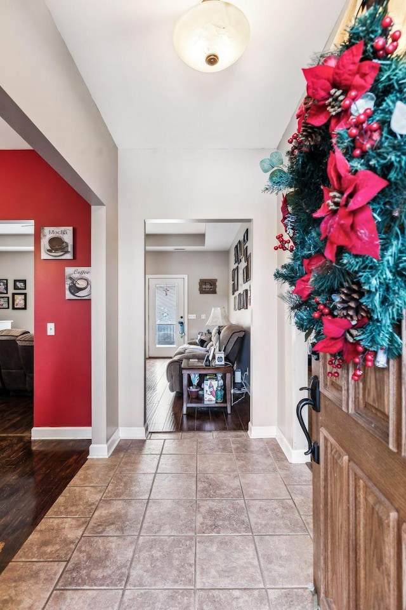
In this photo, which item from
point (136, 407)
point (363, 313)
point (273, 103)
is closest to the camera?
point (363, 313)

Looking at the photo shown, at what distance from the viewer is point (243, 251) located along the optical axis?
5297 mm

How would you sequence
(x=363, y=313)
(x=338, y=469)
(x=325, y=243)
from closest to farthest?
(x=363, y=313), (x=325, y=243), (x=338, y=469)

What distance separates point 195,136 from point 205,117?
12.1 inches

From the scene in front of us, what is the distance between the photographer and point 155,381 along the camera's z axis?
18.6ft

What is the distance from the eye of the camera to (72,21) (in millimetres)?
1826

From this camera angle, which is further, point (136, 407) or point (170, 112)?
point (136, 407)

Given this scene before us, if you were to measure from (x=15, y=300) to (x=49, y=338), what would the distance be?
213 inches

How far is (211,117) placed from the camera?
270 centimetres

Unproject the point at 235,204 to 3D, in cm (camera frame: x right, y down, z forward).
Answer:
(32, -99, 323)

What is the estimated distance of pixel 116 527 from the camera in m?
1.91

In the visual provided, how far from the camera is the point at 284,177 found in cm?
97

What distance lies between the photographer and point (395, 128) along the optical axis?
58 centimetres

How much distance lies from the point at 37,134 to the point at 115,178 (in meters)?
1.52

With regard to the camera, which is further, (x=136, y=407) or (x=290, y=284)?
(x=136, y=407)

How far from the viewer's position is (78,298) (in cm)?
329

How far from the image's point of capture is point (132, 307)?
10.6ft

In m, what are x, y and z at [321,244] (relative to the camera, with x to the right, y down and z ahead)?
(0.31, -0.16, 0.85)

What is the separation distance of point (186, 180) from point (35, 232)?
5.34 feet

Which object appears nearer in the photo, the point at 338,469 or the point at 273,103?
the point at 338,469

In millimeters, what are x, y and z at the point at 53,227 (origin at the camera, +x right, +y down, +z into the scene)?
(-1513, -780, 3307)

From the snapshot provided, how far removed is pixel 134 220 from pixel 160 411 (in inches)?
90.2

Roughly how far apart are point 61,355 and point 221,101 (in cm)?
271
